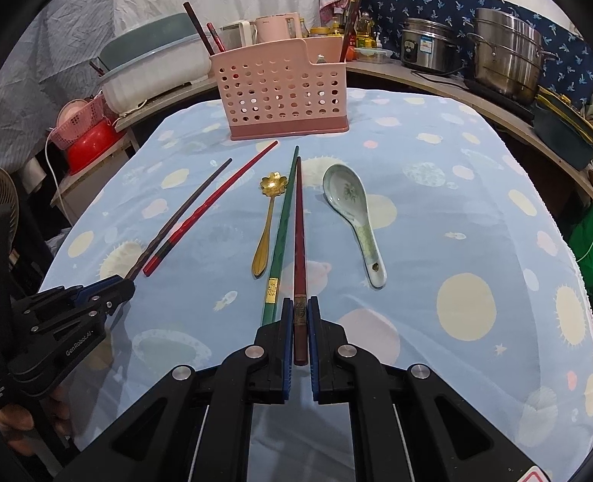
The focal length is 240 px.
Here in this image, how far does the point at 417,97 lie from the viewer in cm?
39.8

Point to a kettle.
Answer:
(277, 26)

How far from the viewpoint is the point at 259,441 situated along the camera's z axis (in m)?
0.095

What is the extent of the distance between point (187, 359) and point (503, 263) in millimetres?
256

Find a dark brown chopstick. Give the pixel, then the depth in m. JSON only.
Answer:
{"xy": [173, 220], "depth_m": 0.235}

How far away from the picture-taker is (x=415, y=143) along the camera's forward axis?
27.7cm

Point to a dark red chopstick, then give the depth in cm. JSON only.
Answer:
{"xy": [298, 228], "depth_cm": 19.0}

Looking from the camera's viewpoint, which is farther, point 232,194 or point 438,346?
point 232,194

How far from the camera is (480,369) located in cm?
9.8

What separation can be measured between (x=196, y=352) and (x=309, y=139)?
29.2 centimetres

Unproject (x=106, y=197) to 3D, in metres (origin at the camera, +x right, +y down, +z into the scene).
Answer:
(-0.334, -0.080, 0.310)

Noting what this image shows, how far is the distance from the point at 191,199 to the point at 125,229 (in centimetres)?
10.0

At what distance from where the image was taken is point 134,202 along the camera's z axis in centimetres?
27.6

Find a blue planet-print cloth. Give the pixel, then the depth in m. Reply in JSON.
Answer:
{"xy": [452, 220], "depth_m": 0.182}

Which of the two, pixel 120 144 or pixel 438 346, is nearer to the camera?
pixel 438 346

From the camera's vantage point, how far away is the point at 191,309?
0.160m

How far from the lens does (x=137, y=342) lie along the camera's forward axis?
0.469ft

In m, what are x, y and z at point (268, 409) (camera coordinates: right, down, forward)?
(-0.017, 0.096, 0.109)

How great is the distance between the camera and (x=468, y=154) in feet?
0.820

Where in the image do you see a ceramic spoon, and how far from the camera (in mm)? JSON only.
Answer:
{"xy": [353, 212], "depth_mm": 204}

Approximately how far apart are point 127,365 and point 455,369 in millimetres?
232

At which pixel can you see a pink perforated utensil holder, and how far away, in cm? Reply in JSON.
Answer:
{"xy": [281, 91], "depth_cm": 27.7}

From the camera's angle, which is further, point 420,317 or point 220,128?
point 220,128
